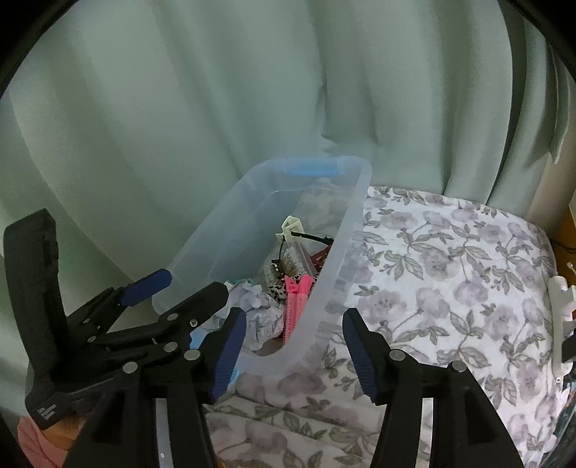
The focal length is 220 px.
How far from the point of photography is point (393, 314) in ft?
0.96

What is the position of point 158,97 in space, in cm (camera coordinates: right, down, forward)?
(-19.8, -23.3, 22.2)

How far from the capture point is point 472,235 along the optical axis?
1.065 feet

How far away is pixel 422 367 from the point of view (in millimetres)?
65

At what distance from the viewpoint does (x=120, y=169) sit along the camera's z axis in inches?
8.91

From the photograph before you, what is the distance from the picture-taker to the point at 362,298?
1.076ft

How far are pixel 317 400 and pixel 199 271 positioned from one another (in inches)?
9.45

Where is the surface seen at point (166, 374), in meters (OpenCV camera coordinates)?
(-0.045, 0.044, 0.062)

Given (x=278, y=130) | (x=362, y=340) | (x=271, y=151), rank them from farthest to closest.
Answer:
(x=271, y=151), (x=278, y=130), (x=362, y=340)

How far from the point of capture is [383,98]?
288 millimetres

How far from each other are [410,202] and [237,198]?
0.36 meters

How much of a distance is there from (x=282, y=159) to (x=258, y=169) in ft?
0.15

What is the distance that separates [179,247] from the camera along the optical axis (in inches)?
13.88

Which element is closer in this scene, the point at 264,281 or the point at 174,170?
the point at 174,170

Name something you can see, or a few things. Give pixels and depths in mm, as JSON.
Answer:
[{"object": "floral bedspread", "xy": [449, 288], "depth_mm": 285}]

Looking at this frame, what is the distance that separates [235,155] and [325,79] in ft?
0.81

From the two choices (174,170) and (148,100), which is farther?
(174,170)

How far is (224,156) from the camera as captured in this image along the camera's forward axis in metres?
0.37
